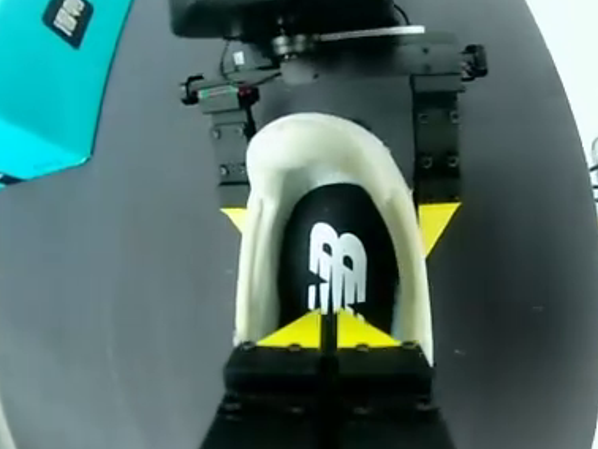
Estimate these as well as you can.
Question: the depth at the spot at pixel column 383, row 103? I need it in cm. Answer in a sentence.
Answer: Seen from the camera, the spot at pixel column 383, row 103 lies at a depth of 20.9 centimetres.

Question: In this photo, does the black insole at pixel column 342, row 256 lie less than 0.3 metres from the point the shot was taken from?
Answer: yes

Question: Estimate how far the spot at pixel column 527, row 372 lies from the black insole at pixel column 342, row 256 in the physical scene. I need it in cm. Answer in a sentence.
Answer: The vector from the black insole at pixel column 342, row 256 to the spot at pixel column 527, row 372 has a length of 15.2 centimetres.

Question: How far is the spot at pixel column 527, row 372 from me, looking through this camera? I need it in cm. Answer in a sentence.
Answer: The camera is separated from the spot at pixel column 527, row 372 by 16.5 centimetres.

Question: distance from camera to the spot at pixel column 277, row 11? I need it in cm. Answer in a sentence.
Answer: Relative to the camera, the spot at pixel column 277, row 11 sits at a depth of 7.0 centimetres.

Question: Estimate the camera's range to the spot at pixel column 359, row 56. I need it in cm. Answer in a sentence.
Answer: From where the picture was taken, the spot at pixel column 359, row 56 is about 11.8 centimetres away.

